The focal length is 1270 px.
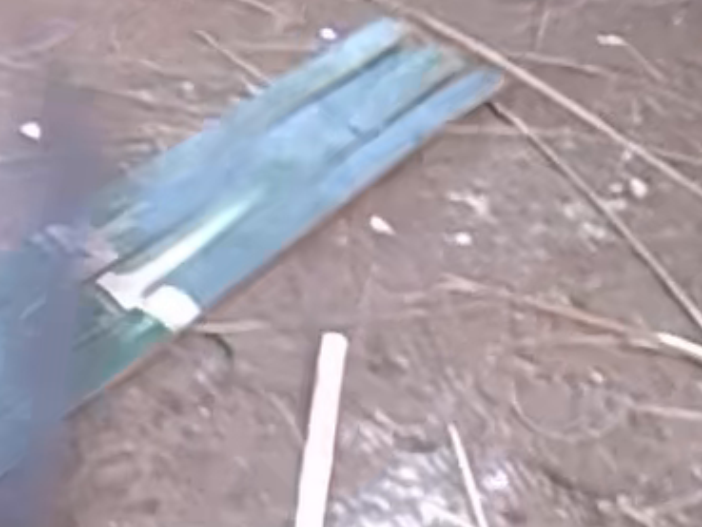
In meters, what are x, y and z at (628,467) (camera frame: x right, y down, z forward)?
(0.145, 0.107, 0.673)

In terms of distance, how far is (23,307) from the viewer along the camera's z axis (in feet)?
2.459

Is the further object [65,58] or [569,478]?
[65,58]

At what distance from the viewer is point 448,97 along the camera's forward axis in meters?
0.913

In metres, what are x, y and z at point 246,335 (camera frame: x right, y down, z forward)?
(-0.060, 0.042, 0.731)

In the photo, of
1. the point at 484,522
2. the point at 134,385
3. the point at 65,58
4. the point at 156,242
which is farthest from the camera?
the point at 65,58

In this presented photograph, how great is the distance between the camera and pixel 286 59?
942 millimetres

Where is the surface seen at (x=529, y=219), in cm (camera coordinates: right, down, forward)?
(11.4, -2.8, 82.8)

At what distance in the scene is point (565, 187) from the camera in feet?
2.799

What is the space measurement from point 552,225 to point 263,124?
207mm

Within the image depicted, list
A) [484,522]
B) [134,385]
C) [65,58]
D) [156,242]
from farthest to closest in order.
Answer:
[65,58], [156,242], [134,385], [484,522]

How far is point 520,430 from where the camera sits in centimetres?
69.1

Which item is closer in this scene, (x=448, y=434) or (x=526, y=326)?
(x=448, y=434)

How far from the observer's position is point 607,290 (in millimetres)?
778

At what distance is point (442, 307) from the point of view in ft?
2.487

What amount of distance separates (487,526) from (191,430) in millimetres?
165

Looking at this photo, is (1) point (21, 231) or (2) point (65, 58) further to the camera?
(2) point (65, 58)

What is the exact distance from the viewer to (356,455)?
675 millimetres

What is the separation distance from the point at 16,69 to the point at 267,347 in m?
0.347

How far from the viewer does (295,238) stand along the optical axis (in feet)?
2.601

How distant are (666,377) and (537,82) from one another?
0.954 ft

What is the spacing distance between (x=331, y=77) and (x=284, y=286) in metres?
0.218

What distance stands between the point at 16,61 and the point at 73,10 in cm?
7.4
